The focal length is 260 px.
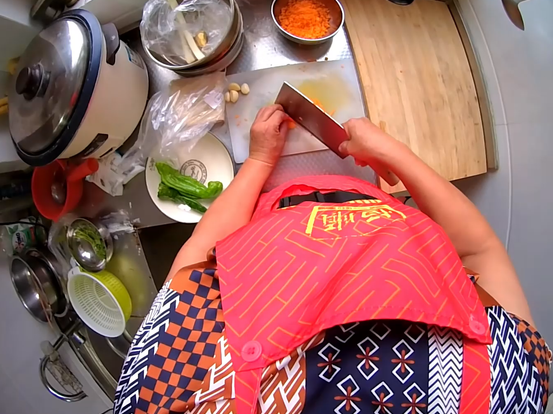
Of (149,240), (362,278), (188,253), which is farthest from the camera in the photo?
(149,240)

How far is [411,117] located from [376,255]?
0.471 m

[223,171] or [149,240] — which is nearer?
[223,171]

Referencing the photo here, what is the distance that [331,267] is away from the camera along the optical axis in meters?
0.195

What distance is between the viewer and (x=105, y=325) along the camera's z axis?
1.928ft

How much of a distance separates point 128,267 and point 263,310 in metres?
0.583

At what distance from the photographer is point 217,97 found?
1.527ft

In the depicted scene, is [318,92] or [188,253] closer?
[188,253]

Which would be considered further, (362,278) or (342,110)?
(342,110)

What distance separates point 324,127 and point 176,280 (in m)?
0.438

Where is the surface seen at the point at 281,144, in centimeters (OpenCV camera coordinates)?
(1.0, -12.1, 48.0)

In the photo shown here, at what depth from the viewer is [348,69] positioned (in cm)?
48.8

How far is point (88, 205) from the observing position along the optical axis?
1.800ft

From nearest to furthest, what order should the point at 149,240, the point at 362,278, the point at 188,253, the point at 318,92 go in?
the point at 362,278, the point at 188,253, the point at 318,92, the point at 149,240

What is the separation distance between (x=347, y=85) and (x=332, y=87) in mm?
34

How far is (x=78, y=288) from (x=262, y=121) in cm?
72.1

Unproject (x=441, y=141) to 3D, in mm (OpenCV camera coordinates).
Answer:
(398, -154, 504)

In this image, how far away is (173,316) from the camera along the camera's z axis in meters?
0.196

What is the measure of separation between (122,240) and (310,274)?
0.588 metres

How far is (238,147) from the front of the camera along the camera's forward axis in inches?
20.69

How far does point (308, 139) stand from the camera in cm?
50.9

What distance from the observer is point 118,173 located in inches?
20.06

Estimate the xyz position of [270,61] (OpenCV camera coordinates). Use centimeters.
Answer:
(-1.0, -31.6, 48.7)
